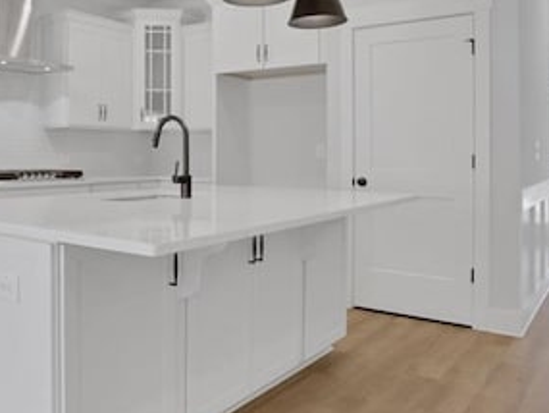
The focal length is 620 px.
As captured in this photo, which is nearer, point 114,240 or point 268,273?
point 114,240

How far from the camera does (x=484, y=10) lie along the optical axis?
4.08m

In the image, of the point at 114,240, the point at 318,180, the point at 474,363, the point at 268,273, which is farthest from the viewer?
the point at 318,180

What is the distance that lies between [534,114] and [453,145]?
0.72m

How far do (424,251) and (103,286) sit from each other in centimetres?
298

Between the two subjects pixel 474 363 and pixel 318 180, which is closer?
pixel 474 363

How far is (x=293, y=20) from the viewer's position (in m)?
3.06

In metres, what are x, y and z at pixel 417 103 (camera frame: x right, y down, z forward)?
(0.91, -0.69, 4.36)

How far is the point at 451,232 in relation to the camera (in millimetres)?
4314

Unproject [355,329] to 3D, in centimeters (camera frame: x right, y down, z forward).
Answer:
(47, 76, 415)

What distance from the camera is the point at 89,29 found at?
17.0 feet

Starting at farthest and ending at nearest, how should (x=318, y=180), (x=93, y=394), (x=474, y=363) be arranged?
(x=318, y=180) > (x=474, y=363) > (x=93, y=394)

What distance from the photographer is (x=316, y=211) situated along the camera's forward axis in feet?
7.21

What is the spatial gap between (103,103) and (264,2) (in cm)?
301

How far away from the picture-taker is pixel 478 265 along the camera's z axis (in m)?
4.24

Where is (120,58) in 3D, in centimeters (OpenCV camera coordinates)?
(-141, -136, 549)

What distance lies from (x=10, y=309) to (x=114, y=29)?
415 centimetres

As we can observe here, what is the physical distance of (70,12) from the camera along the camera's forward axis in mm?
4985

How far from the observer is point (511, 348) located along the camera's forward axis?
392 cm

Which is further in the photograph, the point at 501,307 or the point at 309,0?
the point at 501,307

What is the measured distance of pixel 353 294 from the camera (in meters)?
4.68

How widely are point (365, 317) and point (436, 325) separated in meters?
0.43

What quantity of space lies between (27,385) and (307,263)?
163cm
